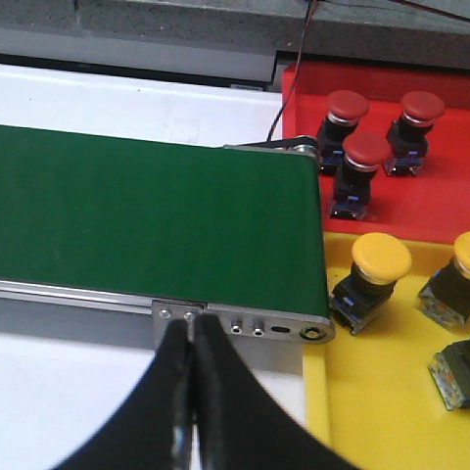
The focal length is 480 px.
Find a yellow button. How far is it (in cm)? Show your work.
Pixel: (380, 255)
Opposite edges: (361, 236), (401, 276)
Apparent span = √((401 - 361)² + (276 - 236)²) = 57 px
Actual span ≈ 3.6 cm
Distance from the camera = focal length × actual span / apparent span = 480 × 3.6 / 57 = 30.3 cm
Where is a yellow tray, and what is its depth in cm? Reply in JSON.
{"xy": [373, 401], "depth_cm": 32.9}
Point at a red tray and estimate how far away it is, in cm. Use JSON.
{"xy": [456, 196], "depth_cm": 45.9}
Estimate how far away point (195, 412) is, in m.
0.09
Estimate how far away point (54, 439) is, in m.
0.31
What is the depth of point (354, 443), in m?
0.31
